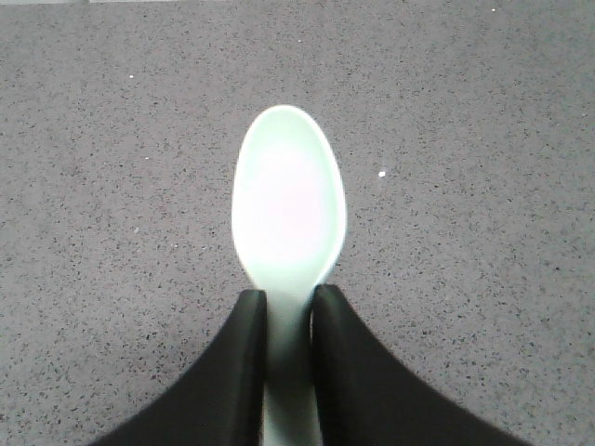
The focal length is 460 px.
The surface at (379, 363) is it farther from camera than the surface at (537, 112)? (Y/N)
N

The surface at (60, 228) is it farther from camera than the surface at (403, 85)? (Y/N)
N

The surface at (145, 323) is it farther from camera than the surface at (161, 194)? (Y/N)
N

Let me know the depth of the surface at (36, 240). Measure in m. Number only.
0.367

Estimate the distance that separates the surface at (379, 363) and the surface at (537, 112). Measure in m. Number only.
0.462

